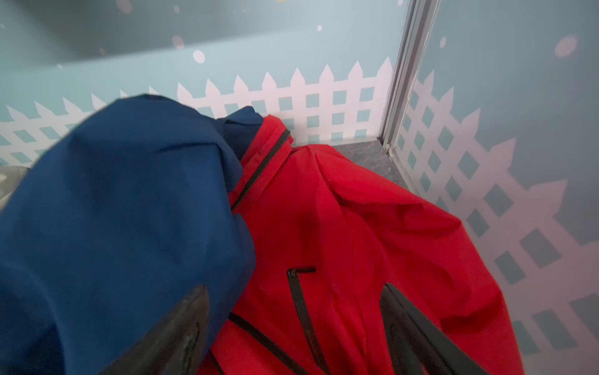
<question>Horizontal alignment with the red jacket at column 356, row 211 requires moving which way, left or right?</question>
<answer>right</answer>
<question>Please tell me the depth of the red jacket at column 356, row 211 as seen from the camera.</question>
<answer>~309 mm</answer>
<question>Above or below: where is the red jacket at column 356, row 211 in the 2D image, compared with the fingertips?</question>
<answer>above</answer>
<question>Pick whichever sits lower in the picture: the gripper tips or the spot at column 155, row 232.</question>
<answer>the gripper tips</answer>
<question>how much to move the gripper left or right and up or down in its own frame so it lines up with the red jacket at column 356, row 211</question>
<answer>right by 89 mm, down by 86 mm</answer>
